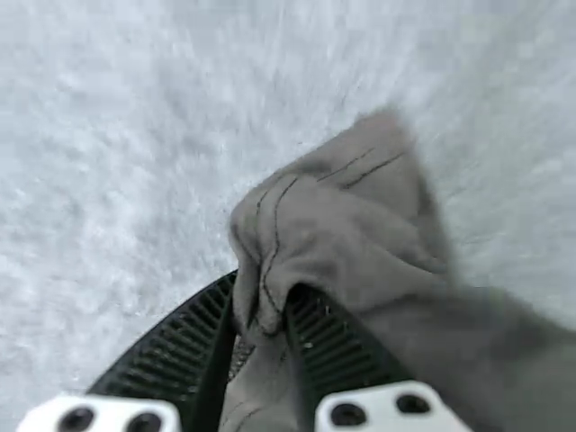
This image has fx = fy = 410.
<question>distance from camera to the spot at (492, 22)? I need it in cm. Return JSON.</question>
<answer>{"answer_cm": 13.6}</answer>
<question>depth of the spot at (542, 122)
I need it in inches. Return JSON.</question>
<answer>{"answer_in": 5.5}</answer>
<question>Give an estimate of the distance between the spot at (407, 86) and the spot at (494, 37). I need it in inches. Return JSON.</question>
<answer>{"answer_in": 1.3}</answer>
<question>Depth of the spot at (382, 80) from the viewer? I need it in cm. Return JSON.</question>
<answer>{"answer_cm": 13.8}</answer>
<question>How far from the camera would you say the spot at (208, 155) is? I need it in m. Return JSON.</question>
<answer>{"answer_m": 0.139}</answer>
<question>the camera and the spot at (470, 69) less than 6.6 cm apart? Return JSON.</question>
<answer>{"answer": false}</answer>
